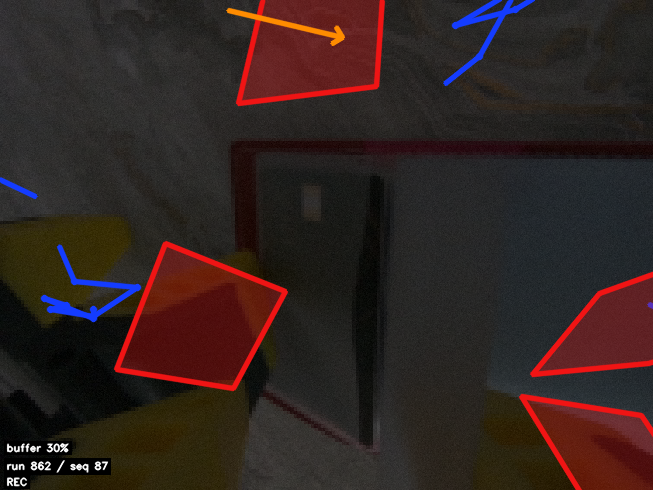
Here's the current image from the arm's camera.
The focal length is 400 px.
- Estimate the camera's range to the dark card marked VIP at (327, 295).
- 0.13 m
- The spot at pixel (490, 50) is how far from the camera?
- 0.10 m
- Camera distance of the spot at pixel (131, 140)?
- 0.19 m
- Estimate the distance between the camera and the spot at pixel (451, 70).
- 0.10 m
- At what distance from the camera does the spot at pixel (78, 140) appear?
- 0.21 m
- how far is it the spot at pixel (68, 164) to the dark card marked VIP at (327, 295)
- 0.19 m
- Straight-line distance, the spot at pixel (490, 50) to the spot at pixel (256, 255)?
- 0.10 m
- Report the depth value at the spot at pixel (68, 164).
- 0.22 m
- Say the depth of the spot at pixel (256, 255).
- 0.15 m
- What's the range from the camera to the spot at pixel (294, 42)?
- 0.13 m
